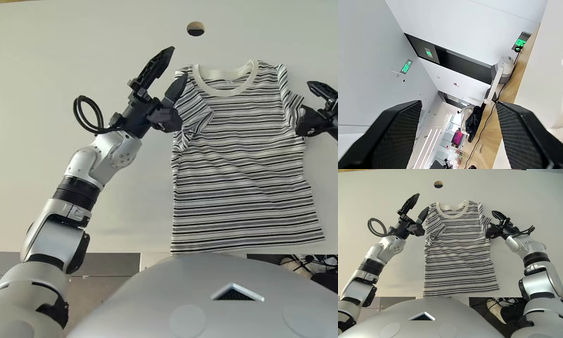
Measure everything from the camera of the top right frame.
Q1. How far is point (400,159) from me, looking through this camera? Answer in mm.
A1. Maybe 70 mm.

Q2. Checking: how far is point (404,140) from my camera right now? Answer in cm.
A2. It's roughly 7.5 cm from the lens.

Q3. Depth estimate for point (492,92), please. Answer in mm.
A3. It's about 687 mm away.

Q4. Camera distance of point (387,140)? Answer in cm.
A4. Around 6.2 cm.

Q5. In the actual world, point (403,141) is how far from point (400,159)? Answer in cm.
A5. Close to 0.9 cm.

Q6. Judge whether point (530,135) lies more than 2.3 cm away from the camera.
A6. Yes

